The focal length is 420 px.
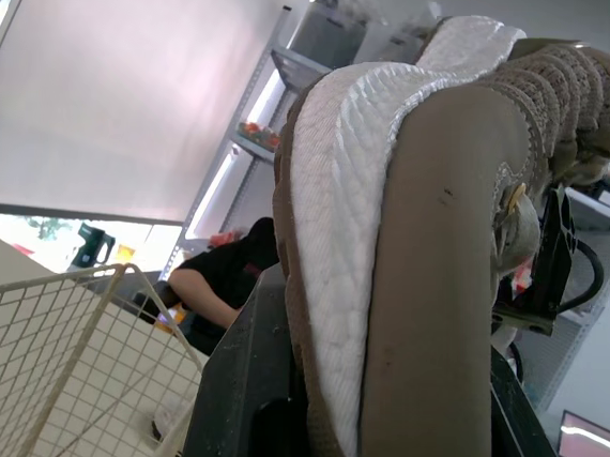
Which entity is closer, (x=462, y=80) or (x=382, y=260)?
(x=382, y=260)

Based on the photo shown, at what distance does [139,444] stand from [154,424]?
0.111 ft

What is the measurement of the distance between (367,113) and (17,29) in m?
1.065

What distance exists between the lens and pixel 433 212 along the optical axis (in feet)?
0.200

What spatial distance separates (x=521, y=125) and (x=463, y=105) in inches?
0.87

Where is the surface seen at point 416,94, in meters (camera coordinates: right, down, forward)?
(0.020, -0.024, 0.076)

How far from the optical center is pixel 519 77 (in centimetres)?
10.2

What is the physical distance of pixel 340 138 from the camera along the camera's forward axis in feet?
0.213

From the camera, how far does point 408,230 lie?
6.1 centimetres

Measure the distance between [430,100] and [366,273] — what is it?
35 mm

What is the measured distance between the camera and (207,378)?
0.206 ft

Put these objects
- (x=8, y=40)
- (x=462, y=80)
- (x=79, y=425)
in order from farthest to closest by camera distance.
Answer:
1. (x=8, y=40)
2. (x=79, y=425)
3. (x=462, y=80)

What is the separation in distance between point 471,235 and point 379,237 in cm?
1.3

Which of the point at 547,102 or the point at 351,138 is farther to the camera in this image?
the point at 547,102

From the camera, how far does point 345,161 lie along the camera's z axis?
64mm

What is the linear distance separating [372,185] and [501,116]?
0.034m

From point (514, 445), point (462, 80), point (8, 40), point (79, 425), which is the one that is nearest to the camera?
point (514, 445)

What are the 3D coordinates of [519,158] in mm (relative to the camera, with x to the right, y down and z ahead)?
(44, -14, 87)

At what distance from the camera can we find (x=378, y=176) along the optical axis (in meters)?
0.065

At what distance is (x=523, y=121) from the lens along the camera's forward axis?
0.289 ft

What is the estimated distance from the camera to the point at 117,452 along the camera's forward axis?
0.412 meters

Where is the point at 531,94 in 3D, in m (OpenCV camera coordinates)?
(0.053, -0.031, 0.099)

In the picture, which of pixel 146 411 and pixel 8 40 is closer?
pixel 146 411
